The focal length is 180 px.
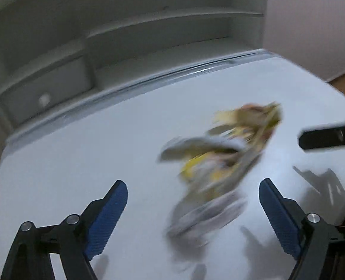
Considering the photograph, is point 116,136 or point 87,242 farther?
point 116,136

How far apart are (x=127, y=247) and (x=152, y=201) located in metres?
0.063

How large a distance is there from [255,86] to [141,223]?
1.124 feet

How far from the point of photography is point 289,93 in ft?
1.089

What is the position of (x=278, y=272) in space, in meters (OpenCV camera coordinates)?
(0.103, 0.138, 0.127)

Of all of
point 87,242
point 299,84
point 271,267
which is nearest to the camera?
point 87,242

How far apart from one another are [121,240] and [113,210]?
108 millimetres

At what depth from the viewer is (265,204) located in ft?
0.317

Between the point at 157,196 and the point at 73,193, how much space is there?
0.119m

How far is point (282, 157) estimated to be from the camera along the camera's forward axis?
22.5 cm

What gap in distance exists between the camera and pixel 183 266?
0.494 feet

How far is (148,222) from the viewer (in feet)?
0.615

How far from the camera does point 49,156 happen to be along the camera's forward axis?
267 mm

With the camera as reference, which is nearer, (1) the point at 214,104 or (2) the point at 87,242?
(2) the point at 87,242

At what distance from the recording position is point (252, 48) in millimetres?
512

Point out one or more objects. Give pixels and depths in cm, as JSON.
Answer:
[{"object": "small drawer", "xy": [50, 88], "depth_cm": 31.5}, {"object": "white table", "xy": [77, 165], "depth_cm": 25.0}]

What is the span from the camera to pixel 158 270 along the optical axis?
5.90 inches

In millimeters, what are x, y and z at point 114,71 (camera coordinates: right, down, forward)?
(-158, -181, 452)
